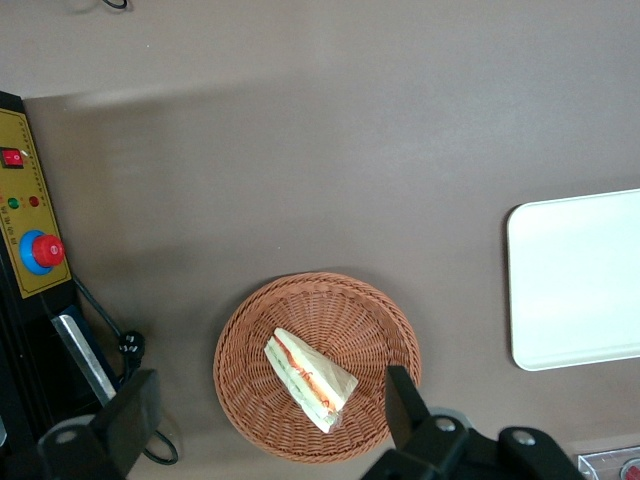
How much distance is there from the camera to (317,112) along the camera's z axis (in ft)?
1.77

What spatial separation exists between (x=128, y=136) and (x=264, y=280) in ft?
0.91

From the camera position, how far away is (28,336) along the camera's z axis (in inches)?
18.19

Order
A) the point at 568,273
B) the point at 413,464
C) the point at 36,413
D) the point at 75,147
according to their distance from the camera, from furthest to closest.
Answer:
the point at 568,273 > the point at 75,147 > the point at 36,413 > the point at 413,464

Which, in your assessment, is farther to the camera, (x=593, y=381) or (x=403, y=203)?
(x=593, y=381)

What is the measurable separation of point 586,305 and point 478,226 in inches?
8.49

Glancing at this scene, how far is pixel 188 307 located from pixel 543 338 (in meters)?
0.55

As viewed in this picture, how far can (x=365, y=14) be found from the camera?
519 millimetres

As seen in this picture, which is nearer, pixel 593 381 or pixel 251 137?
pixel 251 137

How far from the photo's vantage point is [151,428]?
139 millimetres

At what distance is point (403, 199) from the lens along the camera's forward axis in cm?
56.2

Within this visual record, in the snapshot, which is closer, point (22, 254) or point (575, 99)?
point (22, 254)

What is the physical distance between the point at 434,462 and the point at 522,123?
574mm

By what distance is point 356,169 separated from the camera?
553mm

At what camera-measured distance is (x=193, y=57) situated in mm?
522

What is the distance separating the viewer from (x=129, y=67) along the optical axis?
0.52 metres

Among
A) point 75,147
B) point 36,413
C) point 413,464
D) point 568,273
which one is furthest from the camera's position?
point 568,273

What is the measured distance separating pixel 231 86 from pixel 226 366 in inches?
15.39

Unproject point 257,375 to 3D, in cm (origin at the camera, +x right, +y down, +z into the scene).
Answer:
(-9.9, 19.9, 59.0)

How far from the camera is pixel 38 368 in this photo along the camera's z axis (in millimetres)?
470

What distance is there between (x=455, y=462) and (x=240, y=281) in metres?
0.51

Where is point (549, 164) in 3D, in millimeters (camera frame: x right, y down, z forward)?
(329, -117, 558)

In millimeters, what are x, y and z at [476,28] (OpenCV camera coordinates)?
(210, -295, 525)
